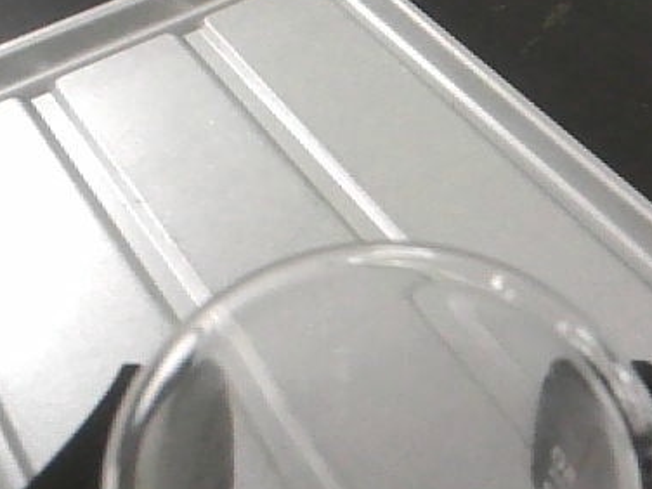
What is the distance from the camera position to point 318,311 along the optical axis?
0.359 ft

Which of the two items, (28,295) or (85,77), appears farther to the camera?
(85,77)

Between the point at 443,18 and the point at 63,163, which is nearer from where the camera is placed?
the point at 63,163

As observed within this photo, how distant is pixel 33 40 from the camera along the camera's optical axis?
0.230m

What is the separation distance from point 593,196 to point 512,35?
0.067 m

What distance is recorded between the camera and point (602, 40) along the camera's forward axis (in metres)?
0.239

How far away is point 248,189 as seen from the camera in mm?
209

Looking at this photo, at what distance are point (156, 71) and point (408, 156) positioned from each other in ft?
0.243

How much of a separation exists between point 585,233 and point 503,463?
90 mm

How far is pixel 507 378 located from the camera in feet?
0.358

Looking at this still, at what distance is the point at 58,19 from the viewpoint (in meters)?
0.256

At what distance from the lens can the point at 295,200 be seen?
0.678 ft

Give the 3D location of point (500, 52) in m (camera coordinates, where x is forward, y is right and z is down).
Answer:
(0.238, 0.049, -0.054)

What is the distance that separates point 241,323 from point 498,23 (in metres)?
0.167

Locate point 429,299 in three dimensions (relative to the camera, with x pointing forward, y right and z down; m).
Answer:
(0.106, 0.013, 0.007)

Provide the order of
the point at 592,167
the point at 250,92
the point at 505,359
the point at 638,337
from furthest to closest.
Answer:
the point at 250,92 → the point at 592,167 → the point at 638,337 → the point at 505,359

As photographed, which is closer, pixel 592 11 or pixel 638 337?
pixel 638 337

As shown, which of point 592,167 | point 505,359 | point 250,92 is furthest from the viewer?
point 250,92

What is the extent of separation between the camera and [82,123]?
225 millimetres

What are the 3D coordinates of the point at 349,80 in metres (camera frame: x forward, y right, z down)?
(0.230, 0.006, -0.044)

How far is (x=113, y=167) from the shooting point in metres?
0.216

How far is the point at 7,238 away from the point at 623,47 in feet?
0.552

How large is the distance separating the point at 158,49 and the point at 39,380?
3.99 inches
